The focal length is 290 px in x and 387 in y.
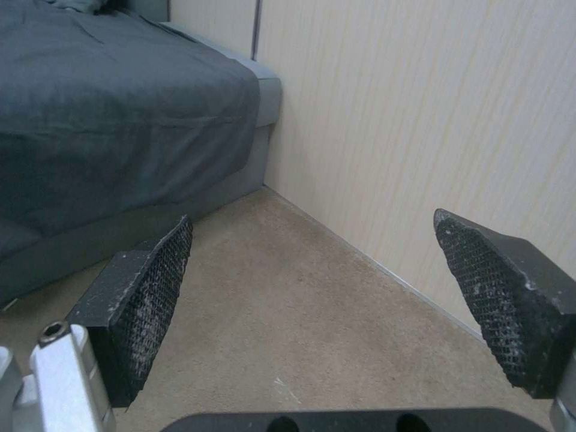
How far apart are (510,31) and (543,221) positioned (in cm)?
28.4

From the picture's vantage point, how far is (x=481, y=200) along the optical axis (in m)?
0.632

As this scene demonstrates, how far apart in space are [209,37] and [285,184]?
45.4 cm

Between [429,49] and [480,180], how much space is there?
0.235m

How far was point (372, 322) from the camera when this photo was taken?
0.694m

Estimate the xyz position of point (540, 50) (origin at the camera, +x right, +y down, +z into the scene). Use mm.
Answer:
(433, -210, 496)

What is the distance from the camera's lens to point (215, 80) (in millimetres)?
633

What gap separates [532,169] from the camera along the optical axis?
558mm

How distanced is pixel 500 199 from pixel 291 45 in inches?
22.77

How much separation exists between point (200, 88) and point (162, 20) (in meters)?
0.673

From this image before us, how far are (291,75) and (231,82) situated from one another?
0.225 m

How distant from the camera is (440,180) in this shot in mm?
673

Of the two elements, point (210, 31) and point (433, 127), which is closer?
point (433, 127)

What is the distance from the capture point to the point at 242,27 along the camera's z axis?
88.7 centimetres

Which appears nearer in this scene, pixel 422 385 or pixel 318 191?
pixel 422 385

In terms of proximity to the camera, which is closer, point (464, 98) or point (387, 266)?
point (464, 98)

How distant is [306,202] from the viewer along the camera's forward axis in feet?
3.075

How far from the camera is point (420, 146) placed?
26.57 inches

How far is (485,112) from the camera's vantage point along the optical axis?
57.4 centimetres

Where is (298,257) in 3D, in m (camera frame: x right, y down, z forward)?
(0.027, 0.087, 0.791)

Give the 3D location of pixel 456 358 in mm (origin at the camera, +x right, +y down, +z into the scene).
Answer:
(395, 255, 680)
